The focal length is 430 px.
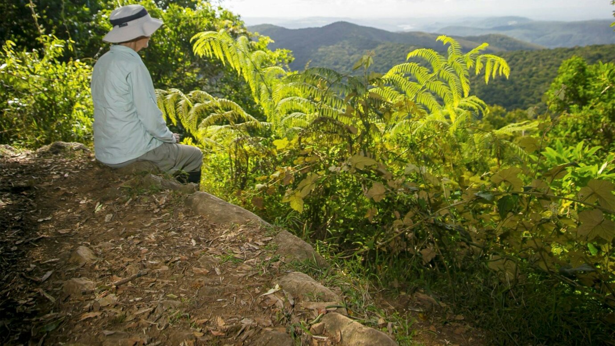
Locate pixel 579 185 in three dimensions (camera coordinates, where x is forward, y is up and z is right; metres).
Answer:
(3.68, -0.11, 2.35)

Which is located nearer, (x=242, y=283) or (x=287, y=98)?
(x=242, y=283)

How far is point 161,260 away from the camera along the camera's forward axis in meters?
2.49

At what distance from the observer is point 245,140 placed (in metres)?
3.94

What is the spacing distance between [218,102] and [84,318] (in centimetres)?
274

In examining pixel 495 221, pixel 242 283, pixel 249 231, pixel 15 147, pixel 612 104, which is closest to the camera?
pixel 242 283

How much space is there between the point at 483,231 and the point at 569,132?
4878mm

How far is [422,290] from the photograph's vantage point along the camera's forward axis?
283 centimetres

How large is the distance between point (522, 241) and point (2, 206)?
3660 mm

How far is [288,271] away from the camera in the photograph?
7.95 feet

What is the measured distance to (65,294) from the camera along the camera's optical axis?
2.12 m

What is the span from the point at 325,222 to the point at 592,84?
6781 mm

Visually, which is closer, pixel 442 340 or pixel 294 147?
pixel 442 340

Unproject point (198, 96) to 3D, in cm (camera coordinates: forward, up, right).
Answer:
(450, 81, -115)

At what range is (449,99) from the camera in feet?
14.5

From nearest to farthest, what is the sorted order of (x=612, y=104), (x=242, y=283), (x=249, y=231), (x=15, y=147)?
(x=242, y=283), (x=249, y=231), (x=15, y=147), (x=612, y=104)

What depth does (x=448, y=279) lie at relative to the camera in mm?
2877

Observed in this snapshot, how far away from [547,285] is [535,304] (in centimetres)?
44

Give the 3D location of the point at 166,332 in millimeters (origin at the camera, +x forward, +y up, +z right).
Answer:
(1898, -713, -630)

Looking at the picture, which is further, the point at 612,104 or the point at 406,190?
the point at 612,104

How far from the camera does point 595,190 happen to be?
7.44ft

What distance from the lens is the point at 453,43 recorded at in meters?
4.46

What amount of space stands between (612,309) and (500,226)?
0.75 m
